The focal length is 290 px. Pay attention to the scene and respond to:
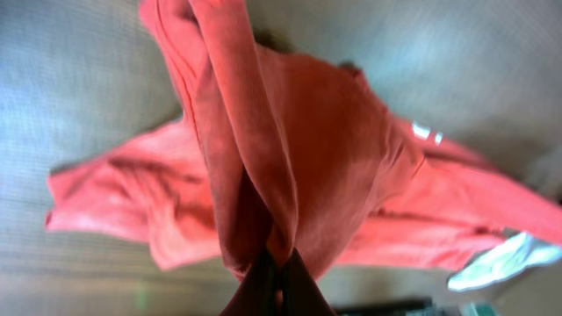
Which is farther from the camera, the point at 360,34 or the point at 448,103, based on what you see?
the point at 448,103

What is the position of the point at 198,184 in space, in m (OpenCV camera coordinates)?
(-0.070, 0.022, 0.237)

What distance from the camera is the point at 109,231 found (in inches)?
9.03

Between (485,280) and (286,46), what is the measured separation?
706 mm

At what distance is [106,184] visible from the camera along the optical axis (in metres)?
0.207

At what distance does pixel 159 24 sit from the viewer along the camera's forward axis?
0.528 ft

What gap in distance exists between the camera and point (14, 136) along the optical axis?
17.9 centimetres

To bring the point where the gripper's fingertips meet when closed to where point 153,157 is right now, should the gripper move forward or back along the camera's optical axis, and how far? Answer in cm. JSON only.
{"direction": "forward", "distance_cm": 11.8}

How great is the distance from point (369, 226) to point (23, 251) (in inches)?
13.86

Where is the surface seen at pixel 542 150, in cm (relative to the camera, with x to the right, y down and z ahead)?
(36.4, -1.1, 39.3)

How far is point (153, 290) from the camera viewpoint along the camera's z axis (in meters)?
0.321

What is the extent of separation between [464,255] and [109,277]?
1.828ft

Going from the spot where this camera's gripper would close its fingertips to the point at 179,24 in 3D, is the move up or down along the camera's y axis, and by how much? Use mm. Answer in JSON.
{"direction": "up", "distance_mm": 109}

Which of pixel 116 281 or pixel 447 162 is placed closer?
pixel 116 281

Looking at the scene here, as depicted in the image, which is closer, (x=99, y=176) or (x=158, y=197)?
(x=99, y=176)

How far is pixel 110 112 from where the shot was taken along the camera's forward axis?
0.188 meters

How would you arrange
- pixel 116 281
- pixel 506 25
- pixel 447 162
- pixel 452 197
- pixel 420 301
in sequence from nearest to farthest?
pixel 506 25
pixel 116 281
pixel 447 162
pixel 452 197
pixel 420 301

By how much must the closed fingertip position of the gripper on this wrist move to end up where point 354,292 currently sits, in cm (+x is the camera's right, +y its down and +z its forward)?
(12.9, 20.1, 40.2)

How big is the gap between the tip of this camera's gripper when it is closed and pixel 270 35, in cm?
14.9

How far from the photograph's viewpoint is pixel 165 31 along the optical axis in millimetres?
162

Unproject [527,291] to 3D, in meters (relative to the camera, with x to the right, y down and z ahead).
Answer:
(0.690, 0.374, 0.793)

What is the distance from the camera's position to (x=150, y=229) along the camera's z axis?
24.0cm

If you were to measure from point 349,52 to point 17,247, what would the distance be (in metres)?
0.308

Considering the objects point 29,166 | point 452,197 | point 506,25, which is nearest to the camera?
point 29,166

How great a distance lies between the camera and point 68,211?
20.6cm

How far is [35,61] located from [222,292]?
31.5cm

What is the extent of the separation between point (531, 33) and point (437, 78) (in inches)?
3.78
